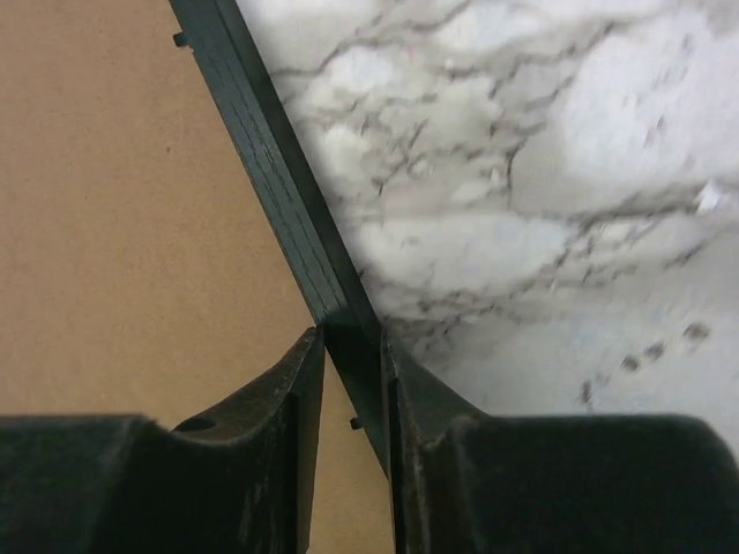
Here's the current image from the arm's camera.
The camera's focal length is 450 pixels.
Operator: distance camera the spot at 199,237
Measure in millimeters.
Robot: Around 165 millimeters
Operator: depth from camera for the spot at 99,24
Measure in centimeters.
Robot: Around 16.0 centimeters
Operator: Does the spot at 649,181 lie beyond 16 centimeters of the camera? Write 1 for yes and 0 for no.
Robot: 0
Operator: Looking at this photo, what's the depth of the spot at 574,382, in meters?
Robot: Around 0.142 meters
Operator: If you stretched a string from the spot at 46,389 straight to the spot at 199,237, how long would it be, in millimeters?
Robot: Around 128 millimeters
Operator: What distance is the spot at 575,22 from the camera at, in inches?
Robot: Around 4.7 inches
